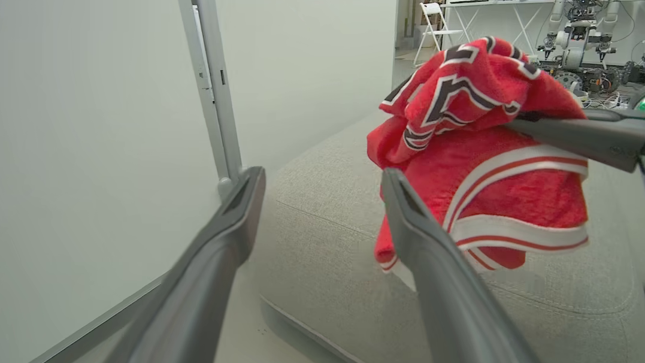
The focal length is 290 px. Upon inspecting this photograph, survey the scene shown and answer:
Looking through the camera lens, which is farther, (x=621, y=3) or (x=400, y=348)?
(x=621, y=3)

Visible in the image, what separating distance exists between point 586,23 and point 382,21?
1947 mm

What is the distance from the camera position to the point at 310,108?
974 mm

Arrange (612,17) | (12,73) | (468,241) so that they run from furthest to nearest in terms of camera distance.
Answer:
(612,17)
(12,73)
(468,241)

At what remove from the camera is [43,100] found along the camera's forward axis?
0.422 m

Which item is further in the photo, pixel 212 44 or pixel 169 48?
pixel 212 44

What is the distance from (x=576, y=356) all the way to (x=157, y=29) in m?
0.767

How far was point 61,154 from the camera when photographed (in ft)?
1.518

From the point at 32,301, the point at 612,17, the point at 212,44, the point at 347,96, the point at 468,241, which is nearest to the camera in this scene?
the point at 468,241

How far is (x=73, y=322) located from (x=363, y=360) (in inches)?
21.64

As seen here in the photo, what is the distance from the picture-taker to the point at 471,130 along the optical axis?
0.185 metres

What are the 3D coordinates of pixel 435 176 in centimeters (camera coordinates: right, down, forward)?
(7.6, -0.4, 19.9)

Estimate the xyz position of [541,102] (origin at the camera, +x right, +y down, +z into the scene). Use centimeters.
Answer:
(12.1, -4.4, 15.9)

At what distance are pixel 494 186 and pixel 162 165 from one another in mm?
621

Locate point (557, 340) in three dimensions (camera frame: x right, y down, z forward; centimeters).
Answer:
(23.1, 15.7, 29.1)

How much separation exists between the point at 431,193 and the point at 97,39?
1.883 ft

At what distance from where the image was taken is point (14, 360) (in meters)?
0.479

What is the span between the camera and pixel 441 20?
330.7 centimetres

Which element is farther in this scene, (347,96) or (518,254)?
(347,96)

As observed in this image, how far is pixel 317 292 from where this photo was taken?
0.453 metres

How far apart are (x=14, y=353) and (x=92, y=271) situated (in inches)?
6.83

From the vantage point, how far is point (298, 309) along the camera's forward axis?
50.5 cm

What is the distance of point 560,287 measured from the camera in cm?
30.4
